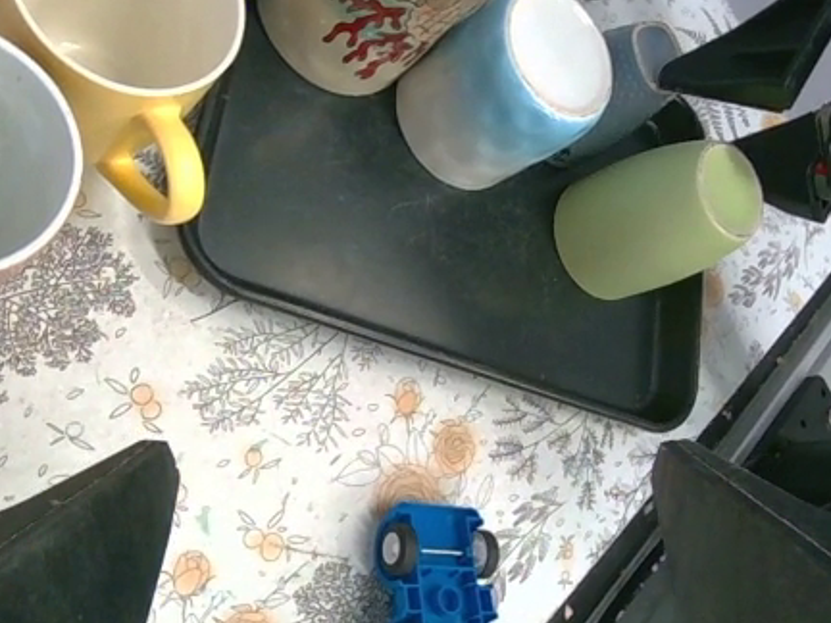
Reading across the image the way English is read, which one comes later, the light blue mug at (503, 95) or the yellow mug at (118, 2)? The light blue mug.
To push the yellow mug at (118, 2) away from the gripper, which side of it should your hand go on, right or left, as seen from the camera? Right.
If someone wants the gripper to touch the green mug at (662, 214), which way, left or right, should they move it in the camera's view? Right.
